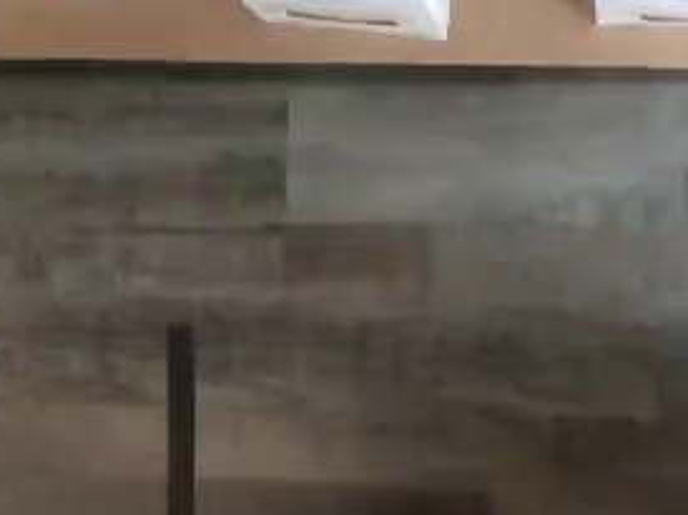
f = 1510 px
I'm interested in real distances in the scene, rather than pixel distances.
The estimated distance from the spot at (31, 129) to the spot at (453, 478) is 14.9 inches.
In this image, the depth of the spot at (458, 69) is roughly 39.8 inches.
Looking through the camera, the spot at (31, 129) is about 41.9 inches away.
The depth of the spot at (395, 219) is 40.0 inches.
